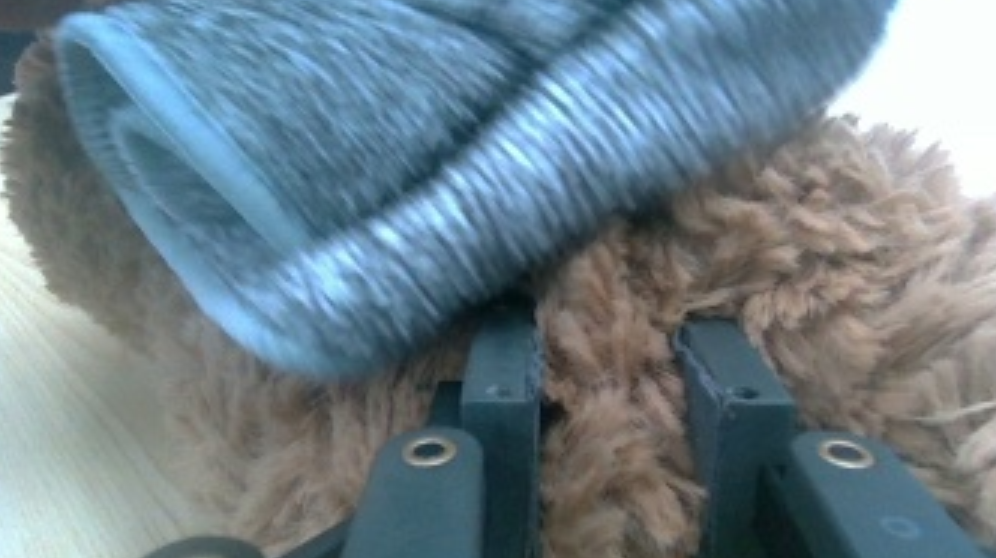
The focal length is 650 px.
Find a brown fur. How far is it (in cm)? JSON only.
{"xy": [961, 340], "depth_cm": 8.9}
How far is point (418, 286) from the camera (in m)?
0.091
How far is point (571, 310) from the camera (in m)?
0.090
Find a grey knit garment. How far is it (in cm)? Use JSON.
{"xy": [376, 121], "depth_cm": 10.3}
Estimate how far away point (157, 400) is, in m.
0.211
